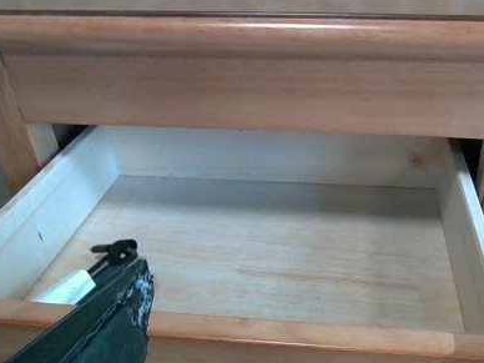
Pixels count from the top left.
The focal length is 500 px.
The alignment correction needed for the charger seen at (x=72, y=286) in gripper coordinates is 16.9 centimeters to the left and 17.5 centimeters down.
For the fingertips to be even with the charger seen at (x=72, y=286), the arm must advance 17.4 centimeters.
